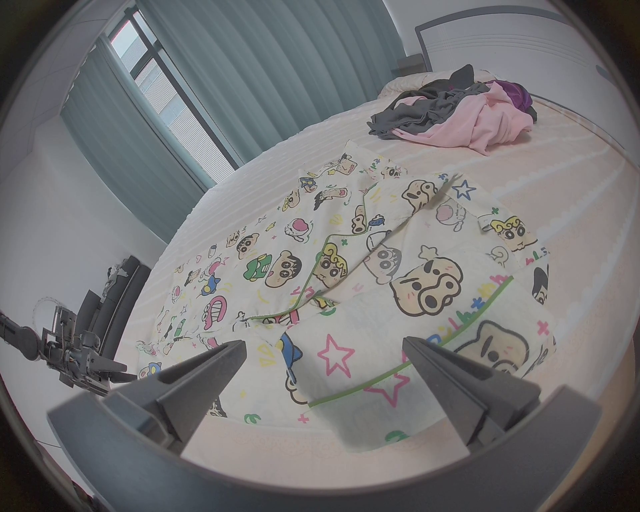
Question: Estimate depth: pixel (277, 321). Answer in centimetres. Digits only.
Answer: 16.9

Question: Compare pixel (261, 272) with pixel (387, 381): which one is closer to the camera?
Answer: pixel (387, 381)

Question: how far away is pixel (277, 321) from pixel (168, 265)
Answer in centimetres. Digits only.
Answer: 64.5

